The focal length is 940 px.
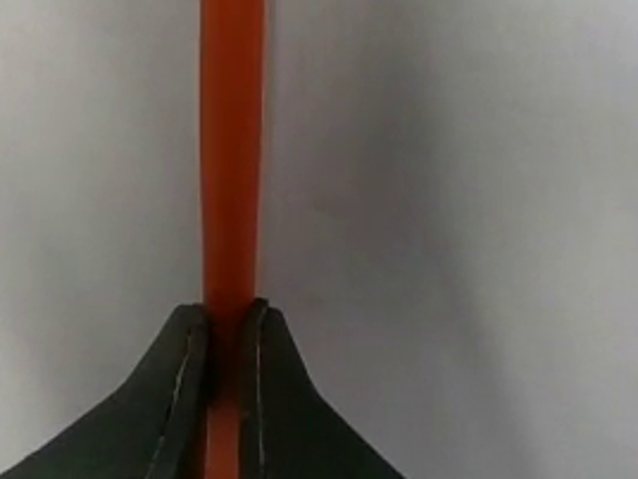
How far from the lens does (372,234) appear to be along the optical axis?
15.0cm

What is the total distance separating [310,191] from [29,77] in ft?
0.158

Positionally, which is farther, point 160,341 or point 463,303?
point 463,303

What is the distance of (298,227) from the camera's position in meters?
0.151

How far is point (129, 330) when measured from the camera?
16.1cm

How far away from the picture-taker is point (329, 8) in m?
0.137

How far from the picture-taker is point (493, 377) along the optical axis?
0.515 feet

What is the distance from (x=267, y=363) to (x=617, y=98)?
66 mm

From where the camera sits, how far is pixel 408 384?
0.523ft

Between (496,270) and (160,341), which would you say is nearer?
(160,341)

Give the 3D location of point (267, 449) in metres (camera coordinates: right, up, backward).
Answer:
(-0.005, -0.020, -0.088)

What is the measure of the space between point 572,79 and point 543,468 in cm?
6.8

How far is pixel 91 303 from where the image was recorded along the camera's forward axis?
0.160 meters

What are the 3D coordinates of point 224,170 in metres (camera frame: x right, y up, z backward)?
(-0.015, 0.011, -0.145)

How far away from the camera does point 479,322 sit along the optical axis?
0.154 meters

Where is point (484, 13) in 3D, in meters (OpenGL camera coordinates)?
(0.024, 0.033, -0.135)

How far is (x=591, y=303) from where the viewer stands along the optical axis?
150mm

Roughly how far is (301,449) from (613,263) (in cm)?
7.8

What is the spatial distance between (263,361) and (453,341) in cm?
4.9

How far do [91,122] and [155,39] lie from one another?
1.8 centimetres
